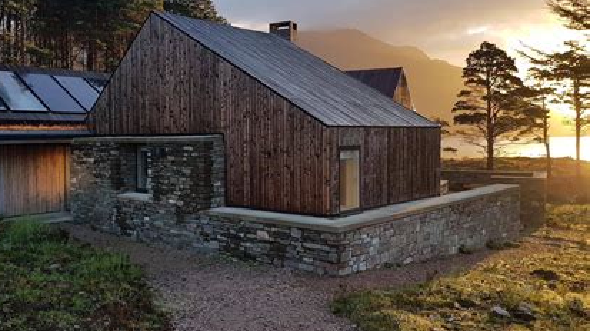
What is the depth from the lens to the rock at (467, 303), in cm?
869.1
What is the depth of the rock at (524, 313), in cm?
828.9
